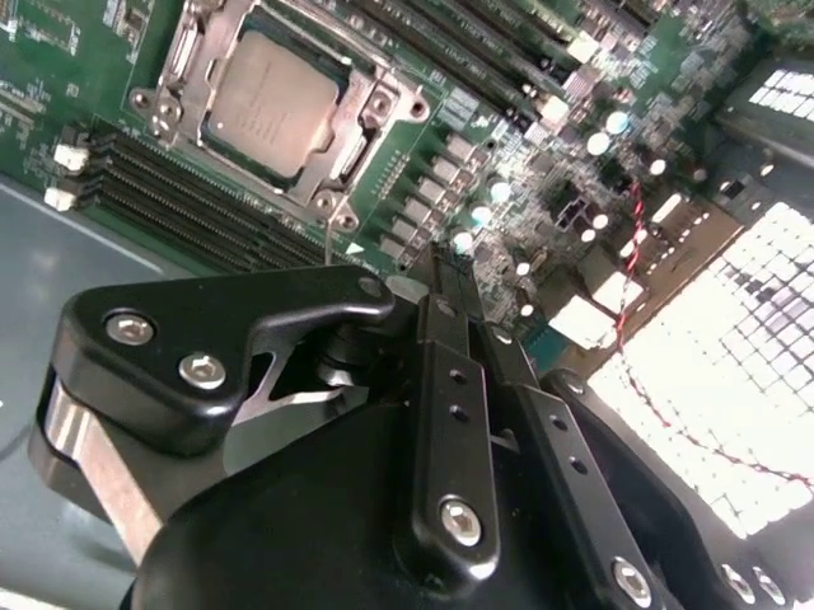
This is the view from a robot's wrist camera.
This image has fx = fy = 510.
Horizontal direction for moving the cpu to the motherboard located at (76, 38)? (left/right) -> Left
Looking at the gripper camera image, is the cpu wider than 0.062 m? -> No
